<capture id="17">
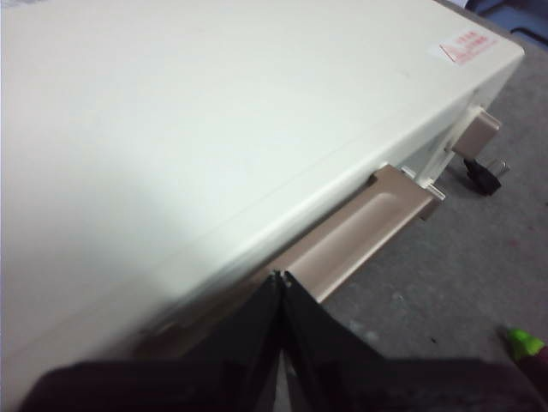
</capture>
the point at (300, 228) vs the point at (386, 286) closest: point at (300, 228)
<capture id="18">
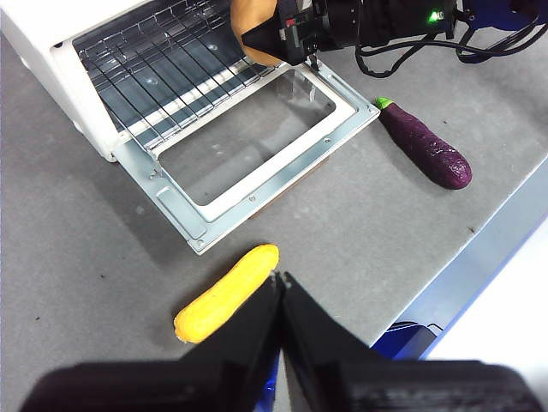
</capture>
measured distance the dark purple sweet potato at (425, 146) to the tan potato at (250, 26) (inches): 10.1
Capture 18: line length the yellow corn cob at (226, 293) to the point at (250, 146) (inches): 8.1
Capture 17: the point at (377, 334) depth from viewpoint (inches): 13.2
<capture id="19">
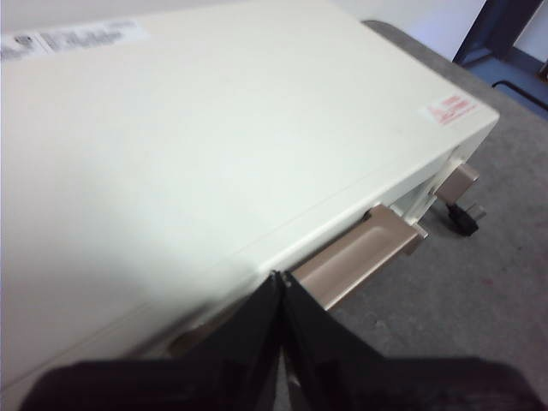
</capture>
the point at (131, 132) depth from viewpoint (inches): 7.8
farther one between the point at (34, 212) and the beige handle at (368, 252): beige handle at (368, 252)
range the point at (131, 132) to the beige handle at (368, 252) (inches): 5.3
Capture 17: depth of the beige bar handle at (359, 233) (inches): 6.2
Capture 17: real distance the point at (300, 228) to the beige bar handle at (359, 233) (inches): 1.0
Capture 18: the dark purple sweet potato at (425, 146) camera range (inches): 19.3
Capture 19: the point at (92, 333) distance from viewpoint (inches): 5.1
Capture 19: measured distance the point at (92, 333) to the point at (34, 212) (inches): 2.3
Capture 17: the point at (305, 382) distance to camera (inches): 3.3
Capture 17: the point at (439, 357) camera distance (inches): 13.0
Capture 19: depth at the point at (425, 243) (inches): 18.6
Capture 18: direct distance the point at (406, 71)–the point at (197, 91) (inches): 12.3
